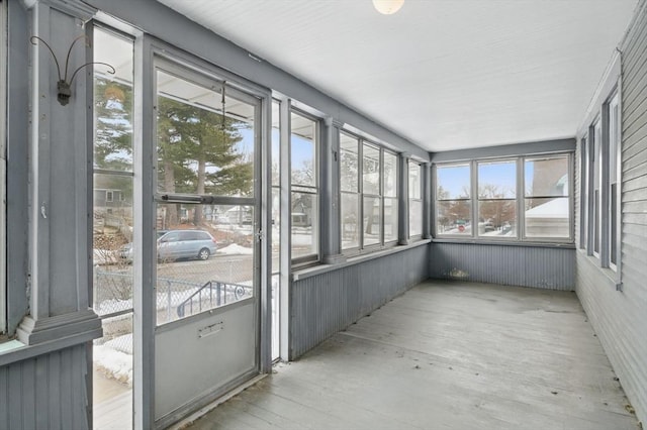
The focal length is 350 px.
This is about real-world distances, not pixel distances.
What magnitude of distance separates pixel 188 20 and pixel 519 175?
21.2 ft

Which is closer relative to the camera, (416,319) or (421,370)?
(421,370)

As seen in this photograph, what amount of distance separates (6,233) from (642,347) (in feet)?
12.3

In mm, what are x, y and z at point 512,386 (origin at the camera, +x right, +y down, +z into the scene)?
(1568, 1425, 2924)

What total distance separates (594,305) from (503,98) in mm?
2698

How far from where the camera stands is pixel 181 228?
2490 millimetres

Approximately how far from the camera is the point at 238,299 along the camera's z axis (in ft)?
9.63

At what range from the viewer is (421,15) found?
7.59ft

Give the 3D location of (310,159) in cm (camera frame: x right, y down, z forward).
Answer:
(-14, -63, 400)

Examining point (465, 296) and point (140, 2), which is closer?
point (140, 2)

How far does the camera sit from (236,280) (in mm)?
2916

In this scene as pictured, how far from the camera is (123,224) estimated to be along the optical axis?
2188mm

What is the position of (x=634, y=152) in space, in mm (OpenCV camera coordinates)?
(2272, -454, 2570)

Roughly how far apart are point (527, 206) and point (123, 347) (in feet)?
22.9

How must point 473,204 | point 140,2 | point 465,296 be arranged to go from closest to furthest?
1. point 140,2
2. point 465,296
3. point 473,204

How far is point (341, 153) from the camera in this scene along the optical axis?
4570 mm

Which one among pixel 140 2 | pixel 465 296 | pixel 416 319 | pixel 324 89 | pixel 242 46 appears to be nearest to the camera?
pixel 140 2

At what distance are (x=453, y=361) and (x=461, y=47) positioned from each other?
9.25ft

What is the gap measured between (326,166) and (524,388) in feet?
9.24

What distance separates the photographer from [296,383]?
2.98 metres

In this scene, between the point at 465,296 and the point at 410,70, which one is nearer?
the point at 410,70

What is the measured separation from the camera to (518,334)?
414 centimetres

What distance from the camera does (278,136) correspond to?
3.43 meters
